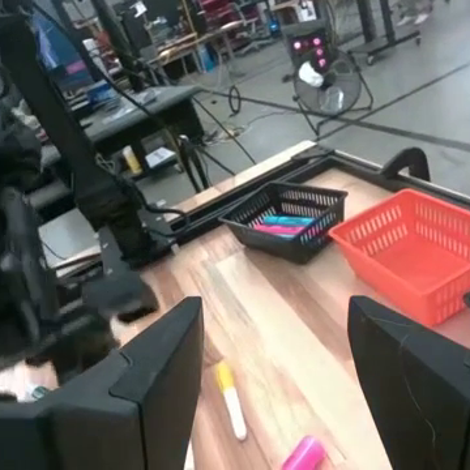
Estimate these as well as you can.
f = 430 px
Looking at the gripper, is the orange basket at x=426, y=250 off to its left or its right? I'm going with right.
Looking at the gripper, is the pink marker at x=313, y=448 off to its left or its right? I'm going with right.
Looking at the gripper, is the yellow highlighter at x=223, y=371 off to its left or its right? I'm going with left.
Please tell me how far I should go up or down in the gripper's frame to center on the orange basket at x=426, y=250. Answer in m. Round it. You'd move 0.12 meters down.
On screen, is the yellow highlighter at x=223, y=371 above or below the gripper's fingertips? In the frame, the yellow highlighter at x=223, y=371 is below the gripper's fingertips.
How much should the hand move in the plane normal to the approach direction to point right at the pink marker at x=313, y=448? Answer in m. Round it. The gripper should go 0.05 meters right and 0.20 meters down.
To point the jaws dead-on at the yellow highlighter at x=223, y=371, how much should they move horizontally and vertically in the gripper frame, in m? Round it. It's 0.02 meters left and 0.22 meters down.
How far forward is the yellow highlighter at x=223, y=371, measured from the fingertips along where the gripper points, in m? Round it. Around 0.25 meters forward.
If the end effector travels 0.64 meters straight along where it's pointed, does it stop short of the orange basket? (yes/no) No
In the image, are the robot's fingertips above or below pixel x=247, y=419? In the image, the robot's fingertips are above pixel x=247, y=419.
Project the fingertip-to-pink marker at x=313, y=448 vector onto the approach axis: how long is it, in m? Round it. 0.14 meters.
